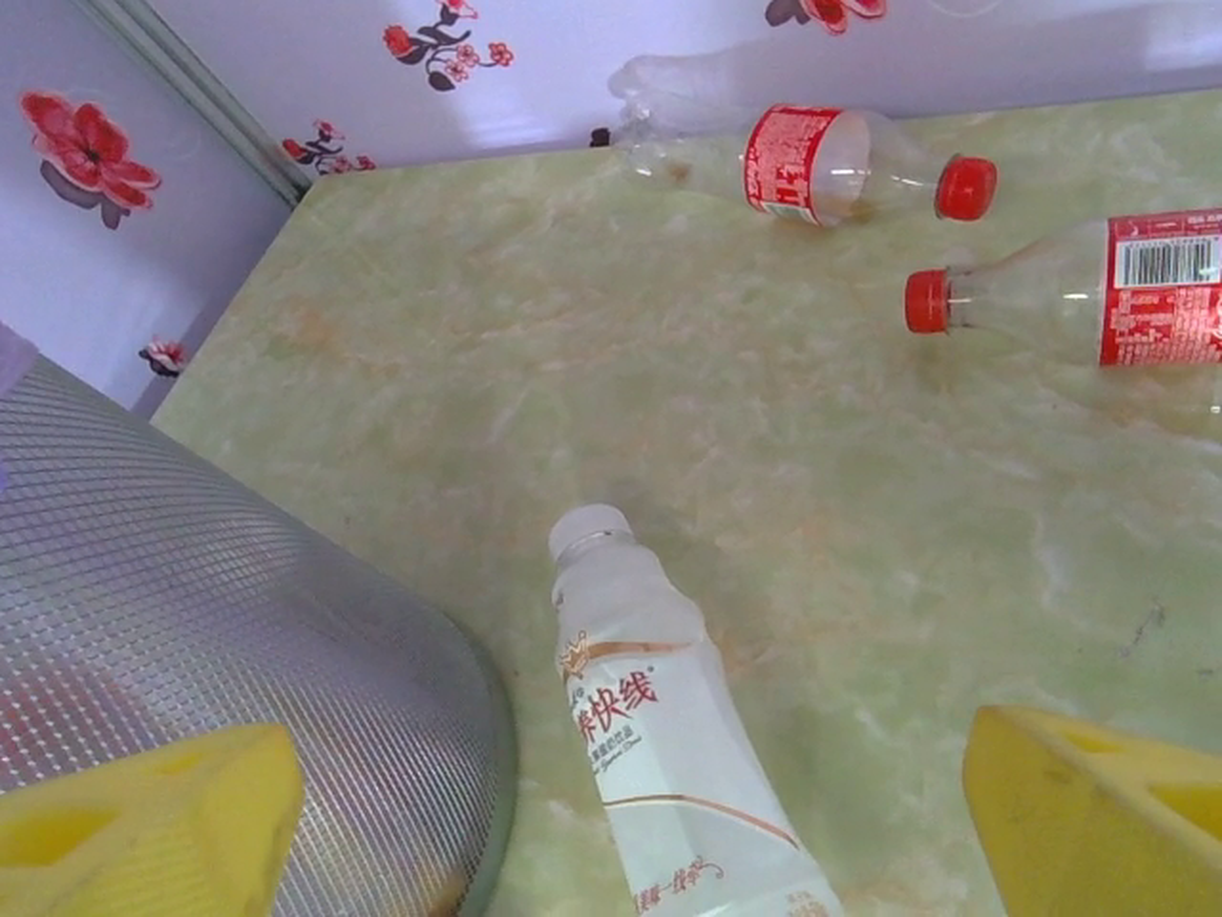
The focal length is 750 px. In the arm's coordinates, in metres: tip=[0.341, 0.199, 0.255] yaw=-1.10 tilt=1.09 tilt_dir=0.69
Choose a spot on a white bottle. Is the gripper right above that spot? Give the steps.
White bottle: pixel (707, 841)
Going straight down, the gripper lands at: (890, 895)
Offset right in the picture ≈ -0.048 m
Offset up in the picture ≈ 0.014 m
Picture right, in the arm's axes = (cos(yaw), sin(yaw)) = (cos(-1.10), sin(-1.10)) = (0.454, -0.891)
Picture up, in the arm's axes = (-sin(yaw), cos(yaw)) = (0.891, 0.454)
Move = offset right * picture right + offset up * picture up = -0.048 * (0.454, -0.891) + 0.014 * (0.891, 0.454) = (-0.009, 0.049) m
New position = tip + move = (0.341, 0.199) + (-0.009, 0.049) = (0.332, 0.248) m
Length of the move = sqrt((-0.009)^2 + 0.049^2) = 0.050 m
Lined up (within 0.02 m)? 0.050 >= 0.02, so no
